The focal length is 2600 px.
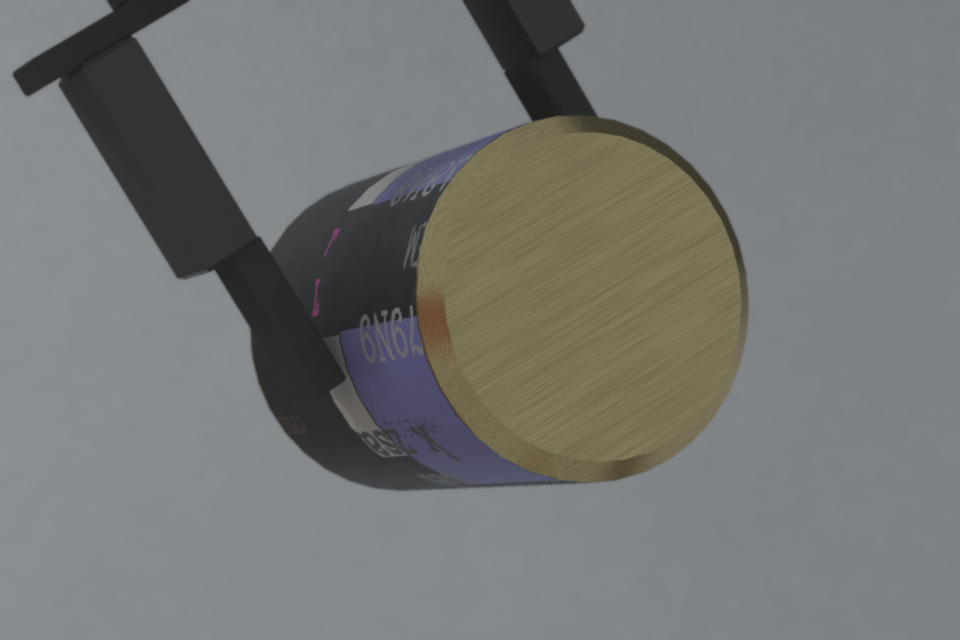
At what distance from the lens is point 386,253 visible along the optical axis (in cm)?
52.6

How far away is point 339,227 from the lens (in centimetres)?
56.3

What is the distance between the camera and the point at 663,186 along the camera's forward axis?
526 millimetres

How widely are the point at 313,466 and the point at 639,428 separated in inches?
15.93

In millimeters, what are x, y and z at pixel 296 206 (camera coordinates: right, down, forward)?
(-67, -41, 948)

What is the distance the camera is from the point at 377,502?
90.9cm

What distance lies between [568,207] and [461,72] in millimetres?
455

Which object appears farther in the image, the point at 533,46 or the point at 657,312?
the point at 533,46

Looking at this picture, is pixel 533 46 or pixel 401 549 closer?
pixel 533 46

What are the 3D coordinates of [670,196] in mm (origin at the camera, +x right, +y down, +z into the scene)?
(39, -25, 527)

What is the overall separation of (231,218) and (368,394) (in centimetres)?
4.6

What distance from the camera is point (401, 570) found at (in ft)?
2.95

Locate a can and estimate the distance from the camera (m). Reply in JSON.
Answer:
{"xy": [516, 312], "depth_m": 0.511}

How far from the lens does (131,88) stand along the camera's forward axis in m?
0.53

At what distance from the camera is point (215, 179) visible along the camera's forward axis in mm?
536

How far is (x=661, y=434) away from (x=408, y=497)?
1.294 ft

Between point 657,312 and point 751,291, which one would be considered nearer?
point 657,312

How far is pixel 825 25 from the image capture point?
97.3cm
